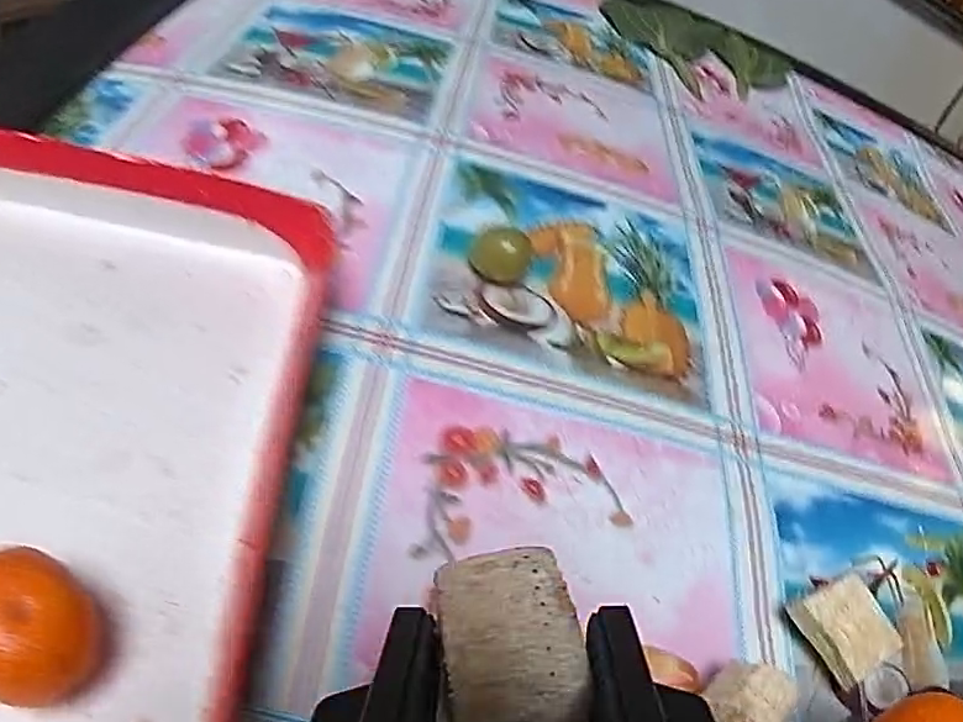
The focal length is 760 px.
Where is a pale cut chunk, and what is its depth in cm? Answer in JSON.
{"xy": [516, 658], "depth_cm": 10.9}
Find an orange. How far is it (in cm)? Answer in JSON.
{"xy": [22, 614], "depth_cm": 13.6}
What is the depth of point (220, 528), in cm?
20.0
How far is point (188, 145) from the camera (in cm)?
31.1
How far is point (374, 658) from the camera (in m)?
0.20
